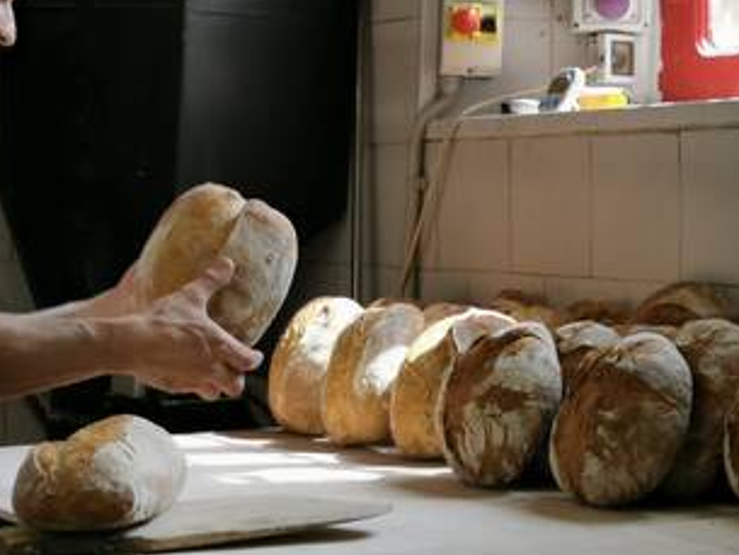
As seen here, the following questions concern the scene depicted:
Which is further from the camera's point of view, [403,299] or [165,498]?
[403,299]

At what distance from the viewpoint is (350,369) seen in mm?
3085

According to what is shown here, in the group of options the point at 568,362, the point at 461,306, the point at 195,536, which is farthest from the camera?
the point at 461,306

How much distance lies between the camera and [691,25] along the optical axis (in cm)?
350

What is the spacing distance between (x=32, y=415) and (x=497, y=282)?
1.15m

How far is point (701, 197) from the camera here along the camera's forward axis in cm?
307

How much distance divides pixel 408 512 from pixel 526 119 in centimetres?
120

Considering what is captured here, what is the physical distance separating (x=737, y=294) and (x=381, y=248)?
3.64 ft

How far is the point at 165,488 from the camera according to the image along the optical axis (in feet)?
7.86

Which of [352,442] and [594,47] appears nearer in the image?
[352,442]

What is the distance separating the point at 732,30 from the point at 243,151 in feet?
3.40

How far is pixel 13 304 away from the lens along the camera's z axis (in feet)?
13.3

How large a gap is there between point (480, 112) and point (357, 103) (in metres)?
0.35

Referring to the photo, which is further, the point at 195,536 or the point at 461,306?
the point at 461,306

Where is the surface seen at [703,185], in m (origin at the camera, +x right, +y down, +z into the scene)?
(0.56, -0.16, 3.06)

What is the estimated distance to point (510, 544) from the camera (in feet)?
7.33

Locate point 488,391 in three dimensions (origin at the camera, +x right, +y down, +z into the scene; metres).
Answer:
(0.17, 0.16, 2.64)

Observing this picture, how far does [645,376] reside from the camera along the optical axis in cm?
248

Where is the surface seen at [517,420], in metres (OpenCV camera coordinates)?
(0.21, 0.20, 2.60)

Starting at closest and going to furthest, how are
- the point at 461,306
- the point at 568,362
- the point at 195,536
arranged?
the point at 195,536 < the point at 568,362 < the point at 461,306

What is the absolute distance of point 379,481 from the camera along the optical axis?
275 centimetres

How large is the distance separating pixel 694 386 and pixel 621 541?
38 cm

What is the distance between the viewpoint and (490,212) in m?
3.59
